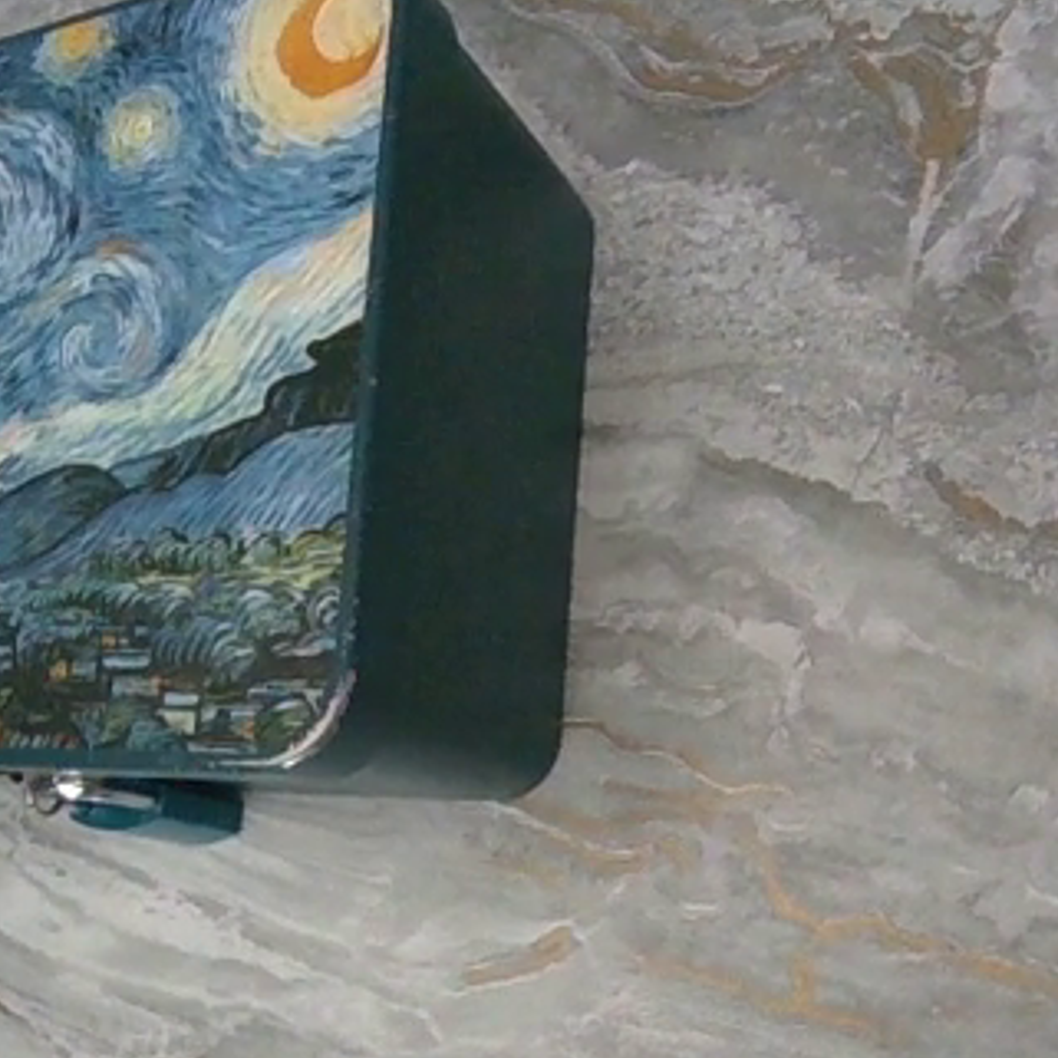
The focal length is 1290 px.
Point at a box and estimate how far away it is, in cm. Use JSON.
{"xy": [117, 413], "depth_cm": 20.1}
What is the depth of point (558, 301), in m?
0.240
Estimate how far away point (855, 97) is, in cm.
23.6
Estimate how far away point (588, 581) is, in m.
0.244
